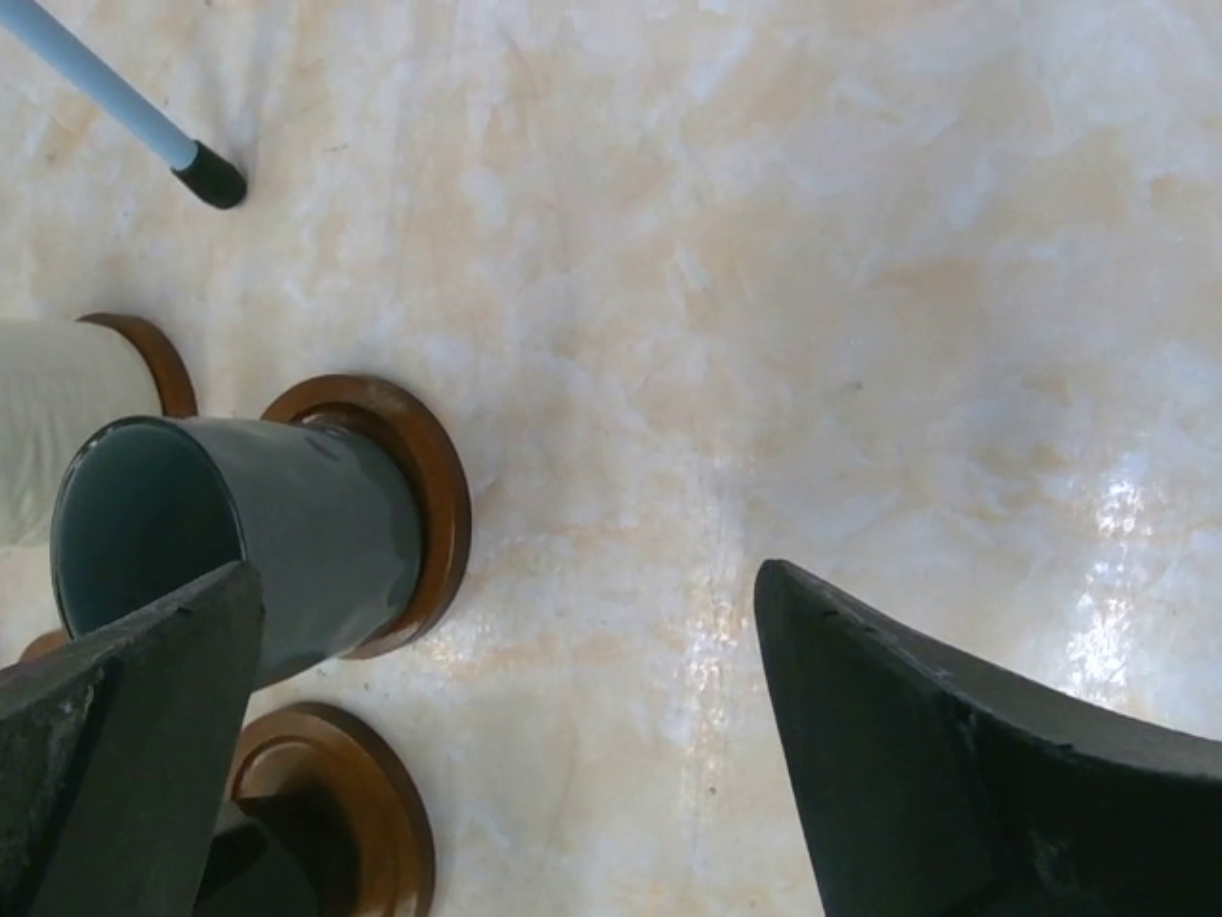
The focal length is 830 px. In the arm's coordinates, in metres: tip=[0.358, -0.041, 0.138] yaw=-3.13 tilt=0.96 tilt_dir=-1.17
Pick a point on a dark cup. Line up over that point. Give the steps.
Dark cup: pixel (161, 507)
Spot straight below the gripper: (704, 526)
Offset right in the picture: about -0.170 m
Offset up in the picture: about 0.004 m
Picture right, in the arm's axes = (cos(yaw), sin(yaw)) = (cos(-3.13), sin(-3.13)) = (-1.000, -0.012)
Picture up, in the arm's axes = (-sin(yaw), cos(yaw)) = (0.012, -1.000)
Move = offset right * picture right + offset up * picture up = -0.170 * (-1.000, -0.012) + 0.004 * (0.012, -1.000) = (0.170, -0.002) m
Goal = tip + move = (0.358, -0.041) + (0.170, -0.002) = (0.528, -0.043) m
Distance to move = sqrt(0.170^2 + (-0.002)^2) = 0.170 m
Lined up before the move (within 0.02 m)? 0.170 >= 0.02, so no
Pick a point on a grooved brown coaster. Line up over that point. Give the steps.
Grooved brown coaster: pixel (363, 405)
Spot straight below the gripper: (704, 526)
Offset right in the picture: about -0.126 m
Offset up in the picture: about 0.040 m
Picture right, in the arm's axes = (cos(yaw), sin(yaw)) = (cos(-3.13), sin(-3.13)) = (-1.000, -0.012)
Picture up, in the arm's axes = (-sin(yaw), cos(yaw)) = (0.012, -1.000)
Move = offset right * picture right + offset up * picture up = -0.126 * (-1.000, -0.012) + 0.040 * (0.012, -1.000) = (0.126, -0.038) m
Goal = tip + move = (0.358, -0.041) + (0.126, -0.038) = (0.484, -0.079) m
Distance to move = sqrt(0.126^2 + (-0.038)^2) = 0.132 m
Lined up before the move (within 0.02 m)? 0.132 >= 0.02, so no
